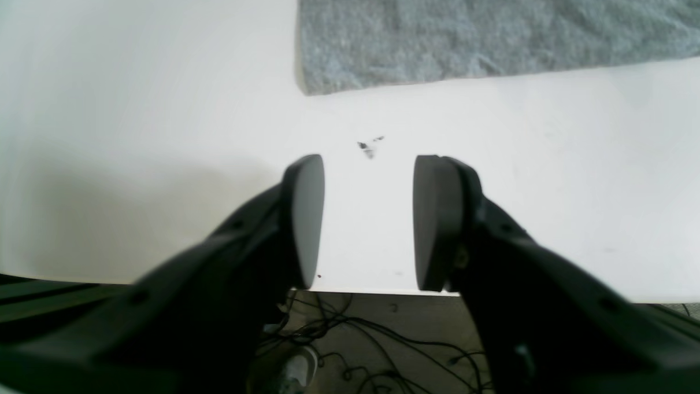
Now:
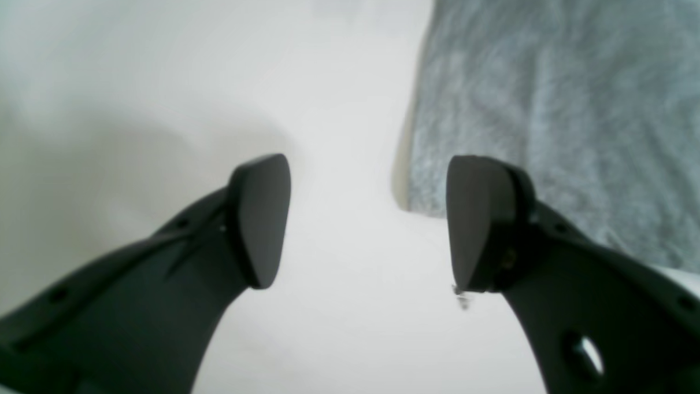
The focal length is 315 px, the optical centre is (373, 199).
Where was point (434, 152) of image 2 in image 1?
[320, 40]
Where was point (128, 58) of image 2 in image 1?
[101, 48]
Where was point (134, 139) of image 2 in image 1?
[117, 103]
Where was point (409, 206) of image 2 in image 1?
[309, 90]
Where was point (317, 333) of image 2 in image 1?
hidden
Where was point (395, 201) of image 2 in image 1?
[299, 89]
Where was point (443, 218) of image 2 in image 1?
[337, 91]
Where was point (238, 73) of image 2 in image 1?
[171, 32]
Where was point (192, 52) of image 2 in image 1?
[138, 28]
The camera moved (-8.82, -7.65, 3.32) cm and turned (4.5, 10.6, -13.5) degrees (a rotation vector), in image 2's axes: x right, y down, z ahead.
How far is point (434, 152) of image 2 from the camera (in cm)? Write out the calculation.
Match in image 1: (320, 40)
Lens distortion: small
Corrected for the turn = (320, 40) rotated by (-4.5, -10.6, 13.5) degrees = (298, 50)
Disparity in x = 298 - 434 = -136 px
Pixels from centre = 298 - 373 = -75 px
Depth = (focal length × move right - pixels from centre × move ahead) / disparity = (315 × (-8.82) - (-75) × 3.32) / (-136) = (-2778.3 - (-249)) / (-136) = -2529.3 / (-136) = 18.6 cm
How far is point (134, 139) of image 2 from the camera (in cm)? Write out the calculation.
Match in image 1: (117, 103)
Lens distortion: small
Corrected for the turn = (117, 103) rotated by (-4.5, -10.6, 13.5) degrees = (47, 42)
Disparity in y = 42 - 139 = -97 px
Pixels from centre = 42 - 199 = -157 px
Depth = (focal length × move down - pixels from centre × move ahead) / disparity = (315 × (-7.65) - (-157) × 3.32) / (-97) = (-2409.75 - (-521.24)) / (-97) = -1888.51 / (-97) = 19.5 cm
